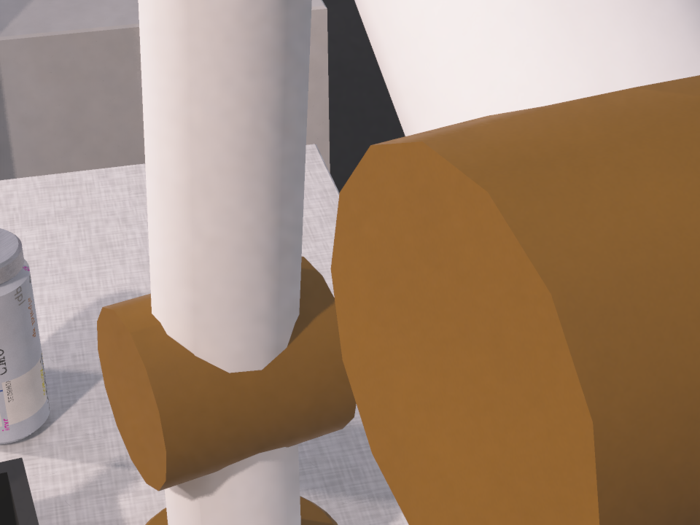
Distance of the spot at pixel (24, 118) from the lens? No need to be exact.
89 in
Distance of the spot at pixel (8, 440) from the lens? No need to be exact.
38 in
Distance of the spot at pixel (80, 107) from the lens? No need to be exact.
90 in
Distance of the spot at pixel (589, 330) from the lens? No need to be exact.
9 in
Distance of the spot at pixel (437, 64) from the lens? No need to be exact.
12 in
Distance of the spot at pixel (652, 432) from the lens? No need to be exact.
9 in
What's the range from the camera to the spot at pixel (275, 515)? No need to be exact.
31 in
